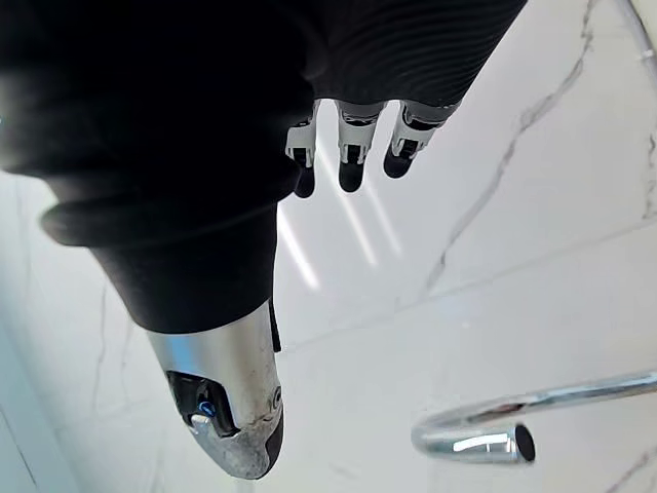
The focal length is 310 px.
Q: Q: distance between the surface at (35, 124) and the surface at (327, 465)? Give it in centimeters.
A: 61.3 cm.
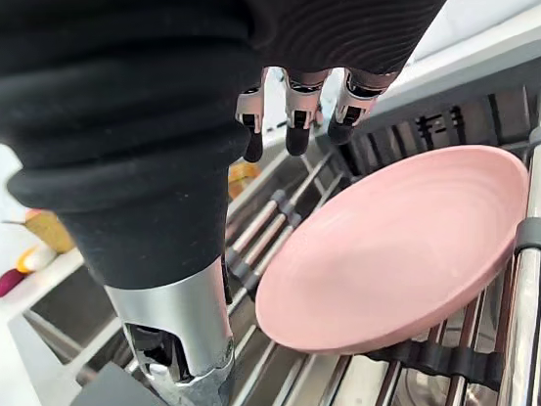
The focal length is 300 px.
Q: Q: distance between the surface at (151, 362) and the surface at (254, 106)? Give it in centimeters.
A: 11.5 cm.
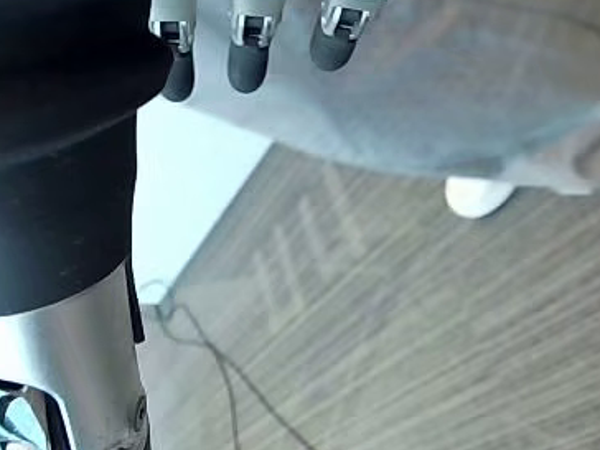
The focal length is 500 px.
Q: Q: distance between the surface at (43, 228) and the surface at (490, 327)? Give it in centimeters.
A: 79.1 cm.
